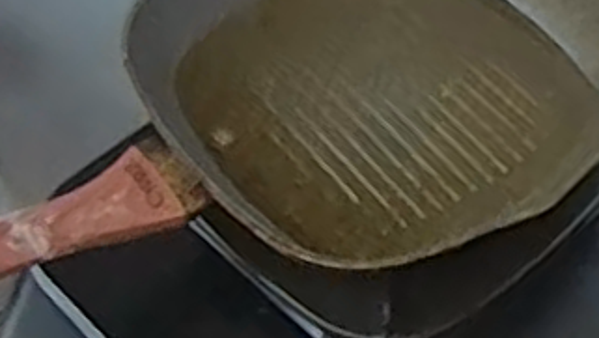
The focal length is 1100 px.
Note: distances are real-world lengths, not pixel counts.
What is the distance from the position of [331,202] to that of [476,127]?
0.091 m

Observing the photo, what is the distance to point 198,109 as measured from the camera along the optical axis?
0.591 metres

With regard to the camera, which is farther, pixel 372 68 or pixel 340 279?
pixel 372 68

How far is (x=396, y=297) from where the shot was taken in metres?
0.548

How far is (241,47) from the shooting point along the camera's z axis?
0.621 metres

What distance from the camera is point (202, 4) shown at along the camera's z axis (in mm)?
632

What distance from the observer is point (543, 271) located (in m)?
0.564

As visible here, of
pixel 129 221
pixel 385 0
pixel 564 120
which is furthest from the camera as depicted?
pixel 385 0

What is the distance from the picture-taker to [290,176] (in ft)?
1.871

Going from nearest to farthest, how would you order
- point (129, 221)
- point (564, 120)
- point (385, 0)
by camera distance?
point (129, 221) → point (564, 120) → point (385, 0)

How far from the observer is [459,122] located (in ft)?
1.943

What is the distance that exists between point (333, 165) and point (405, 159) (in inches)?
1.50

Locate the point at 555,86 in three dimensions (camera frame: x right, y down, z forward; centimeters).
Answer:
(13.8, -4.4, 60.6)

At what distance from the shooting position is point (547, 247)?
56.9cm

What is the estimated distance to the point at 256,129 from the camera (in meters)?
0.588

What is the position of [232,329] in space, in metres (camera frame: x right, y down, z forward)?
(-0.035, 0.084, 0.573)

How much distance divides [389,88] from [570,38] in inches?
4.13

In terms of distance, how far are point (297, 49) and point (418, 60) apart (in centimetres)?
6.8

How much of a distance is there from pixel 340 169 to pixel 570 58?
147 mm

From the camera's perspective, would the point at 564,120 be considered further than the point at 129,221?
Yes

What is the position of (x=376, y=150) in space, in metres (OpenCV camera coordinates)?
(0.040, -0.010, 0.582)

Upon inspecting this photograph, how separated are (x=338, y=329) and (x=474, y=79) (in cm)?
16.4
